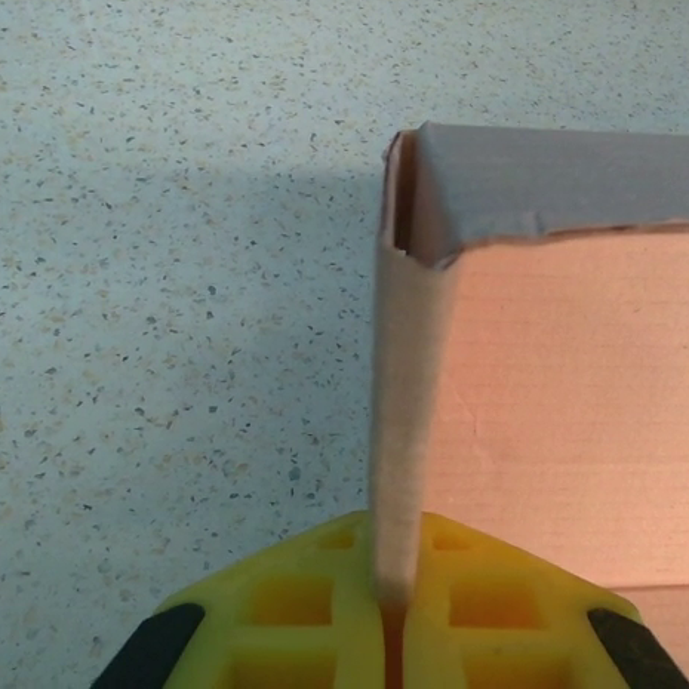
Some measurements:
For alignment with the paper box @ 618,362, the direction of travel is right.
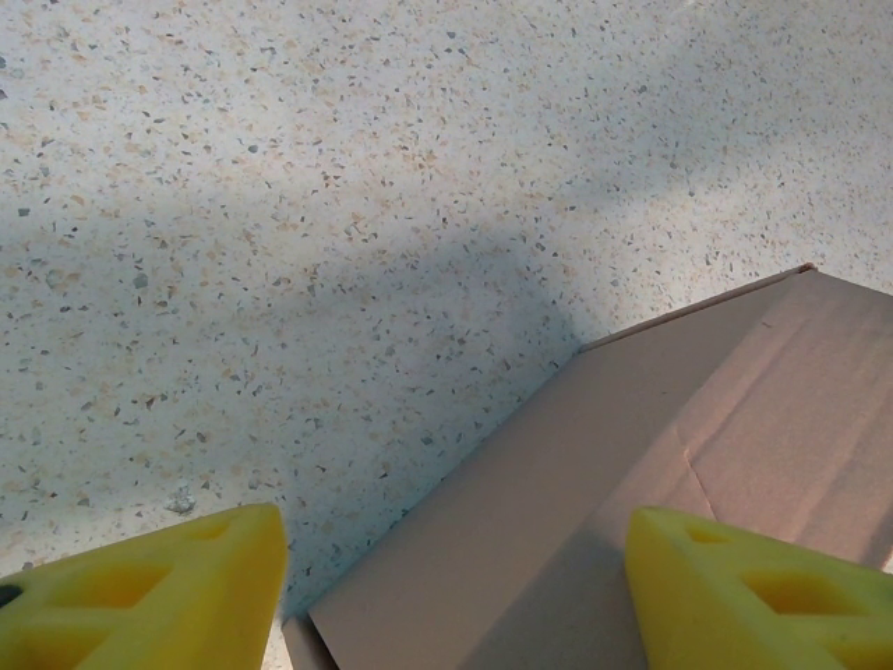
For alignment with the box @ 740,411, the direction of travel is right.
